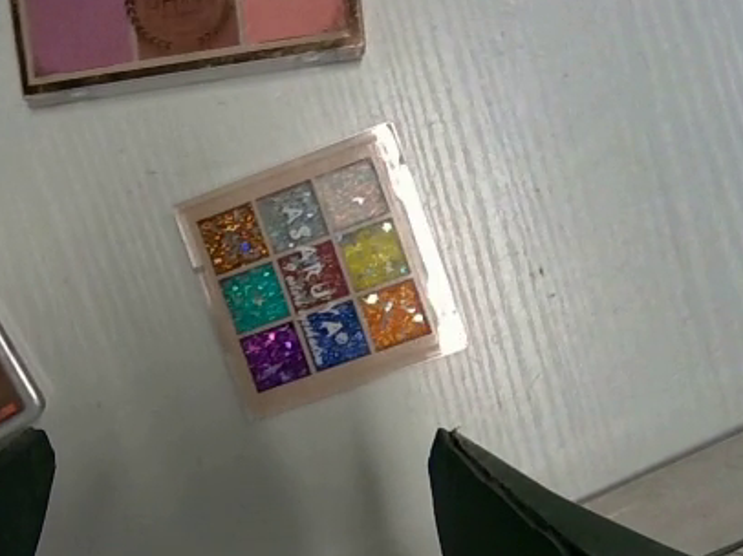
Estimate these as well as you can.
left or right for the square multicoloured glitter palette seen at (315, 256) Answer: right
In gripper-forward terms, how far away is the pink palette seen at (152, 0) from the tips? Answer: 13.8cm
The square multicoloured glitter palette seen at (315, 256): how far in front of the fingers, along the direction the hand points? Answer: 8.2cm
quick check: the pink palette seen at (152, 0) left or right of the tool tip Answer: left
